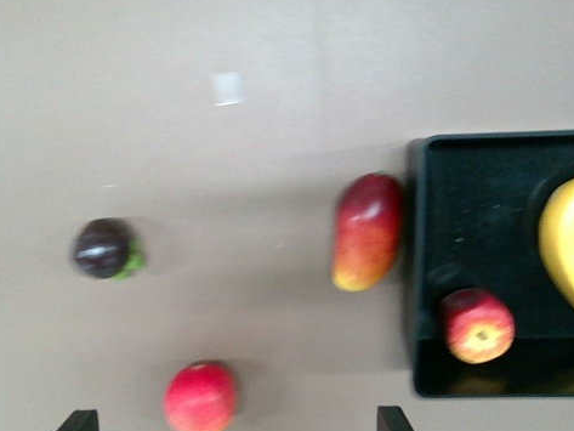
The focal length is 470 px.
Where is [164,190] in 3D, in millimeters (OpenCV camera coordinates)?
(-130, -27, 494)

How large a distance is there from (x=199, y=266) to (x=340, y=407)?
0.236m

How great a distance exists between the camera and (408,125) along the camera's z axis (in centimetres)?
47.3

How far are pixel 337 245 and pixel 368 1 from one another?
23.0 cm

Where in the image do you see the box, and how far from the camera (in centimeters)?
(486, 204), 48.9 centimeters

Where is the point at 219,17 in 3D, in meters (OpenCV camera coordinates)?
(-0.065, -0.188, 0.456)

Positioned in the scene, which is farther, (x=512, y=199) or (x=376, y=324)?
(x=376, y=324)

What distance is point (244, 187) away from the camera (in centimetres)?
49.1

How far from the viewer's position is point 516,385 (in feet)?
1.431

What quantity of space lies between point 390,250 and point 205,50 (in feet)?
0.864

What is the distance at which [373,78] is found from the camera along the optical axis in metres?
0.464

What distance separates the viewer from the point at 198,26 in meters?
0.458

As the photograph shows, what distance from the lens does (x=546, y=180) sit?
48.1 centimetres

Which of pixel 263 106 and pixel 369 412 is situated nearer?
pixel 263 106

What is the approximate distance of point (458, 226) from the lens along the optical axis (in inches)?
19.45

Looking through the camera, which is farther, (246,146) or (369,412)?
(369,412)

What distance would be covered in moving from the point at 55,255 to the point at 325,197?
308mm

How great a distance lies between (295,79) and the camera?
466 mm
